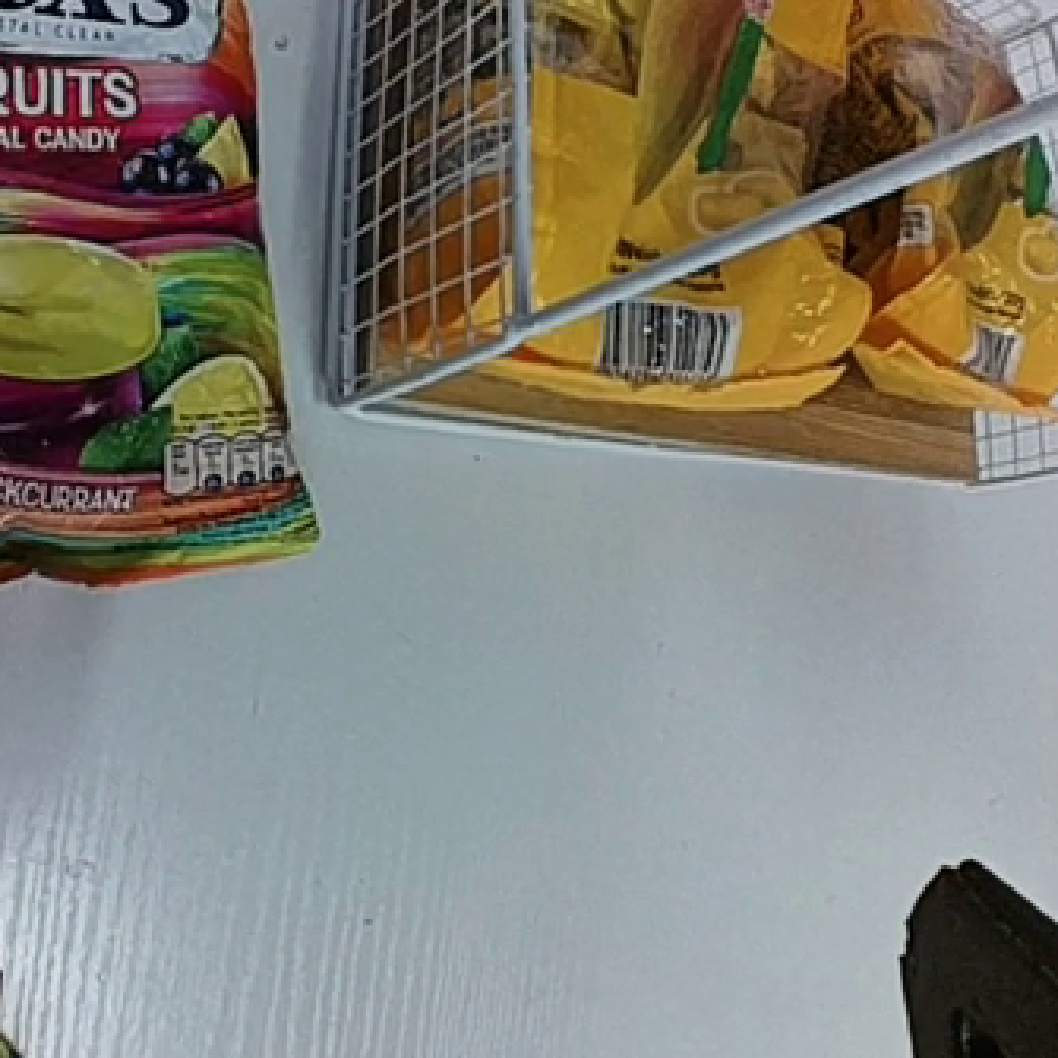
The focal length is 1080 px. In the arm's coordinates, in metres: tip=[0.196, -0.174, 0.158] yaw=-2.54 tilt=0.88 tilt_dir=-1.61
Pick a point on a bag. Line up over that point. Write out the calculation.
Bag: at (14, 371)
Going straight down, the gripper lands at: (40, 757)
Offset right in the picture ≈ -0.018 m
Offset up in the picture ≈ 0.080 m
Picture right, in the arm's axes = (cos(yaw), sin(yaw)) = (cos(-2.54), sin(-2.54)) = (-0.824, -0.566)
Picture up, in the arm's axes = (-sin(yaw), cos(yaw)) = (0.566, -0.824)
Move = offset right * picture right + offset up * picture up = -0.018 * (-0.824, -0.566) + 0.080 * (0.566, -0.824) = (0.060, -0.056) m
Target = tip + move = (0.196, -0.174) + (0.060, -0.056) = (0.256, -0.230) m
Distance to move = sqrt(0.060^2 + (-0.056)^2) = 0.082 m
Lined up to begin with (within 0.02 m)? 0.082 >= 0.02, so no
